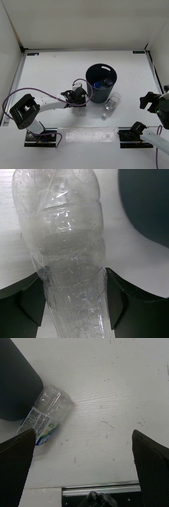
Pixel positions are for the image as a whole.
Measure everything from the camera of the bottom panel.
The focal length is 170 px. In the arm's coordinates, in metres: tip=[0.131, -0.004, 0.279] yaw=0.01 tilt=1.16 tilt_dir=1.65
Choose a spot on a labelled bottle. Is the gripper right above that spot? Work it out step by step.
Labelled bottle: pixel (47, 413)
Where the gripper would land: (106, 451)
Error right in the picture ≈ -0.129 m
Error up in the picture ≈ 0.082 m
Picture right, in the arm's axes = (cos(yaw), sin(yaw)) = (cos(0.01), sin(0.01)) = (1.000, 0.010)
Picture up, in the arm's axes = (-sin(yaw), cos(yaw)) = (-0.010, 1.000)
Move = error right × picture right + error up × picture up = -0.129 × (1.000, 0.010) + 0.082 × (-0.010, 1.000) = (-0.130, 0.081) m
Goal = tip + move = (0.131, -0.004) + (-0.130, 0.081) = (0.001, 0.077) m
Distance to move = √((-0.130)² + 0.081²) = 0.153 m
Lined up (within 0.02 m)? 0.153 ≥ 0.02, so no
